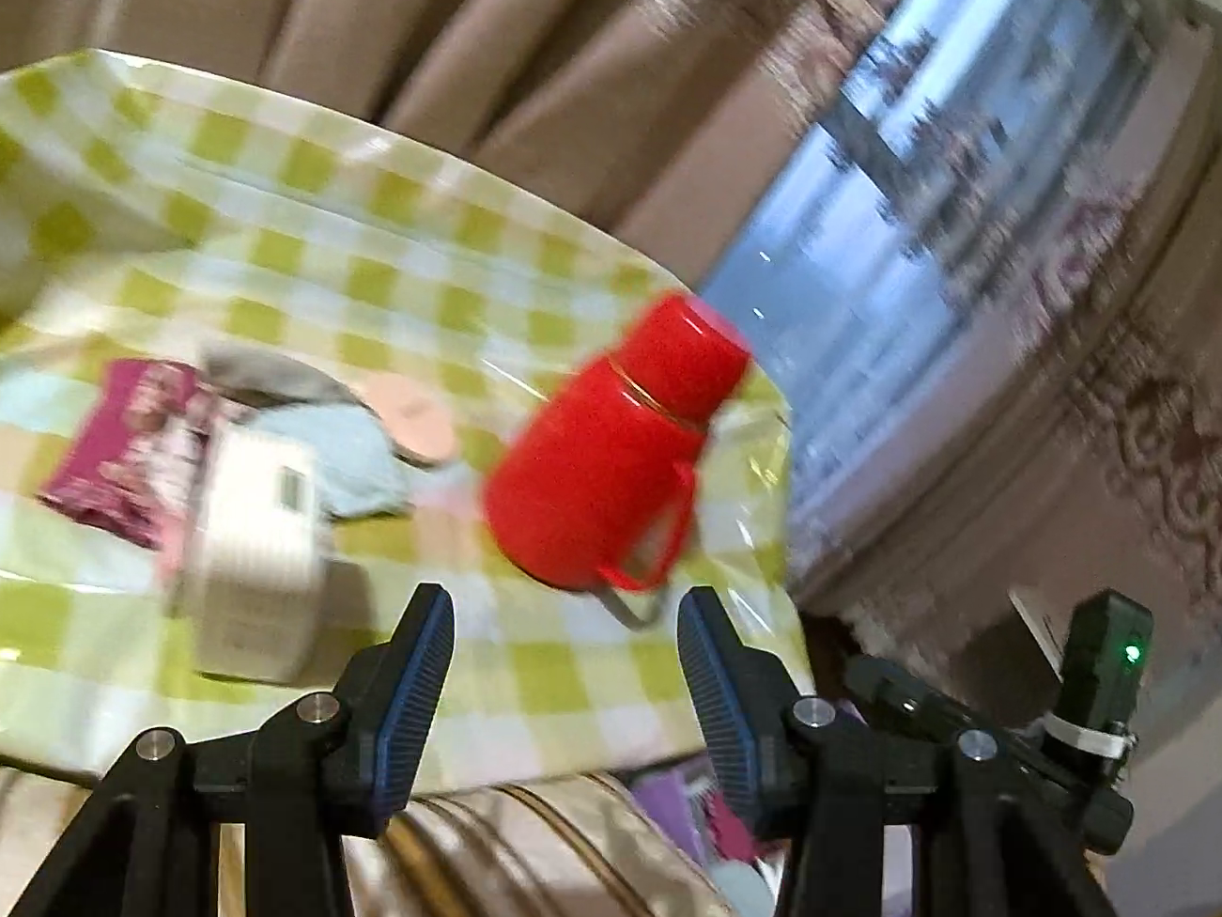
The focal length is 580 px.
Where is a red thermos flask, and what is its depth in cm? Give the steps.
Position in the image: (600, 468)
Opposite edges: (539, 579), (726, 322)
Apparent span = √((726 − 539)² + (579 − 322)²) = 318 px
Real span ≈ 23.2 cm
Distance from the camera = focal length × real span / apparent span = 580 × 23.2 / 318 = 42.3 cm
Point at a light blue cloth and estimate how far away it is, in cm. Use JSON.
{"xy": [361, 476], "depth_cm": 38.5}
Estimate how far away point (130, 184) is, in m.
0.398
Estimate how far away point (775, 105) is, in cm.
62.6
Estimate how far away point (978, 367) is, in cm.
108.2
